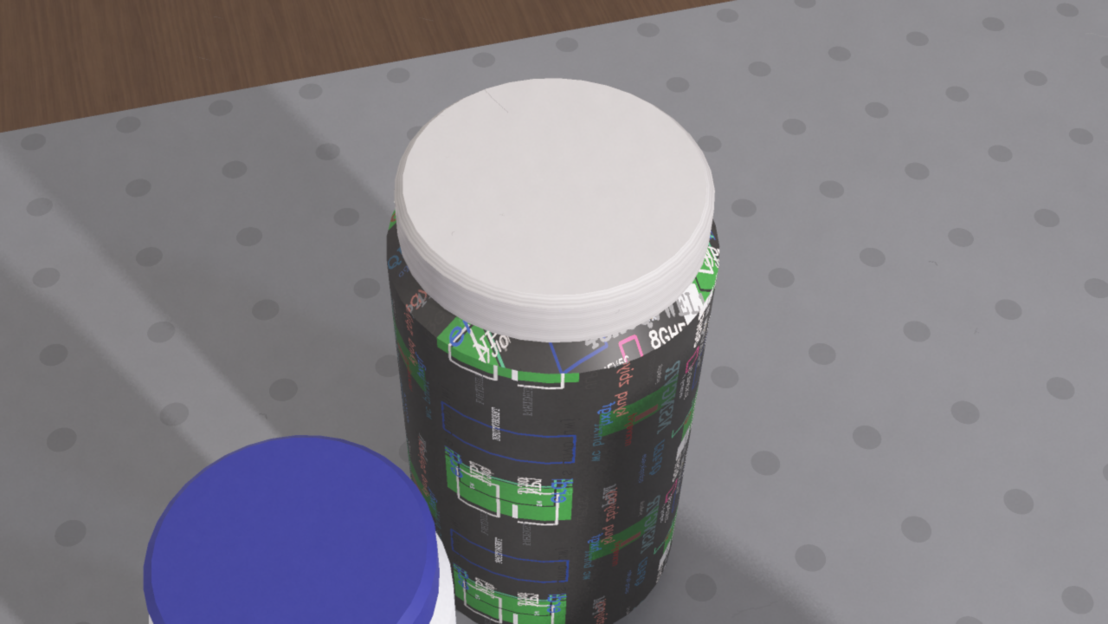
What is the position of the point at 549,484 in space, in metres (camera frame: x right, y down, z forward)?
(-0.001, 0.041, 0.327)

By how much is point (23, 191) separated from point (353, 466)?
0.898 feet

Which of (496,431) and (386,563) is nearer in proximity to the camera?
(386,563)

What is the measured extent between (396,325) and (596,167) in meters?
0.060

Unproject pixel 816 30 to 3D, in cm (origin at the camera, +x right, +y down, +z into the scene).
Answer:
(10.9, -11.7, 57.4)

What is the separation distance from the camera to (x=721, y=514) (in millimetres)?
425

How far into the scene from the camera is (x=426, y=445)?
0.341 m

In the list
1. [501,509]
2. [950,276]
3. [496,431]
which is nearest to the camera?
[496,431]

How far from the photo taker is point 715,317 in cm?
47.5

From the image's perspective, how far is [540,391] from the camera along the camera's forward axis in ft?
0.980

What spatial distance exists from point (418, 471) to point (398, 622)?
0.092m

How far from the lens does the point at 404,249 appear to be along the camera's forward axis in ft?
0.985

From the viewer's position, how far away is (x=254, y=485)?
0.948ft

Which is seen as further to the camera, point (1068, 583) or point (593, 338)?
point (1068, 583)

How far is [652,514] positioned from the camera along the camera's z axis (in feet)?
1.181

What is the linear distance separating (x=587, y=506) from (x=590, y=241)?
78mm

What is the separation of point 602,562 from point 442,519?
0.043 m

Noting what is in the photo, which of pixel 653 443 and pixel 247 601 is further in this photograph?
pixel 653 443

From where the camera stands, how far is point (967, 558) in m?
0.417

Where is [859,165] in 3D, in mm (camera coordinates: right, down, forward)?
(116, -55, 524)

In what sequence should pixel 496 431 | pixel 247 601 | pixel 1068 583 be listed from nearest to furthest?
pixel 247 601, pixel 496 431, pixel 1068 583

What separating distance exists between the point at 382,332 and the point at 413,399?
5.41 inches

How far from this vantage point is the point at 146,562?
0.913ft
